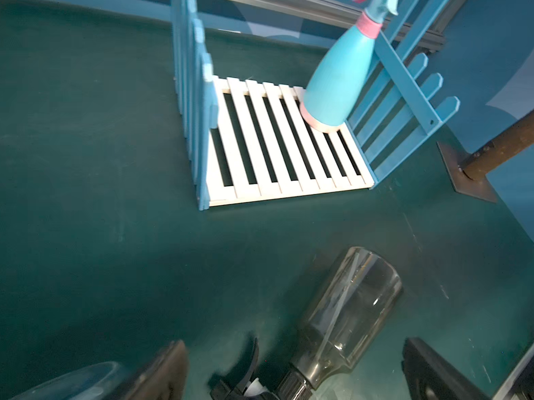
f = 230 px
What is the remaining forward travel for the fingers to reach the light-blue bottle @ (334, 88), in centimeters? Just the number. 31.4
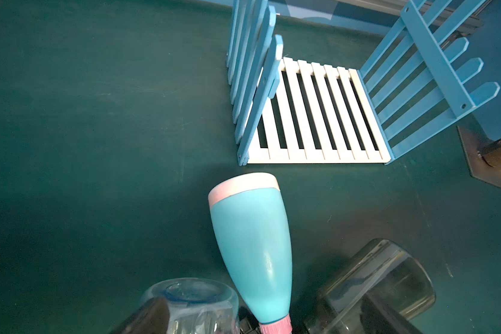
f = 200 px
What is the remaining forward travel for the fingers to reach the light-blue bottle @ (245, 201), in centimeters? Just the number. 10.4
